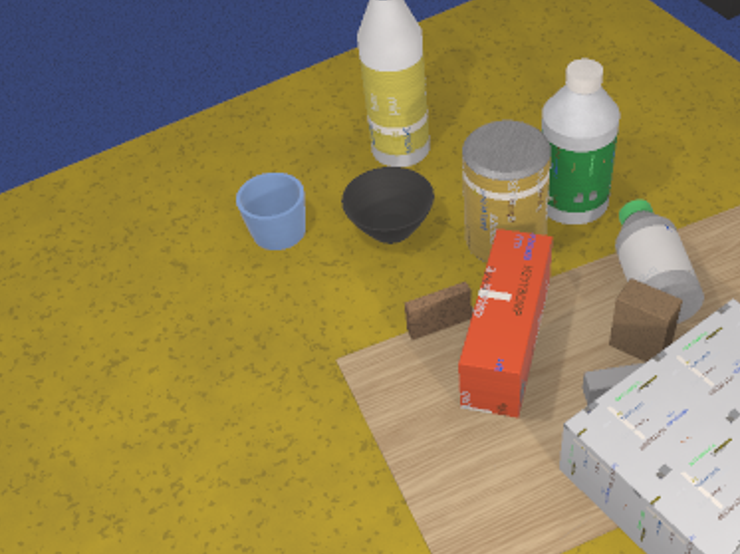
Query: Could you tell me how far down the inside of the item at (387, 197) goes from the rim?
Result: 37 mm
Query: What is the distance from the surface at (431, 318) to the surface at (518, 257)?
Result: 89 mm
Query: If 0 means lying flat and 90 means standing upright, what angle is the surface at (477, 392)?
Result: 90°
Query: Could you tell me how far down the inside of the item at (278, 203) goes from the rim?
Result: 41 mm
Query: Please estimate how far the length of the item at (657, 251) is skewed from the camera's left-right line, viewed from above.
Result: 84°
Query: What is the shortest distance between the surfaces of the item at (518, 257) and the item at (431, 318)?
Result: 11 mm
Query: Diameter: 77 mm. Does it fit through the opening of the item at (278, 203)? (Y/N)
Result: N
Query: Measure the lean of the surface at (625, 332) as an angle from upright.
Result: 0°
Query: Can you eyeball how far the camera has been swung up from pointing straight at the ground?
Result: 43°
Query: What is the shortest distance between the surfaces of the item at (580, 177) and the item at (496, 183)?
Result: 13 mm
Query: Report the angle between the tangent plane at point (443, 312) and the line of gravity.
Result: 0°
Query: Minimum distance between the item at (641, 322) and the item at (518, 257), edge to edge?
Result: 60 mm
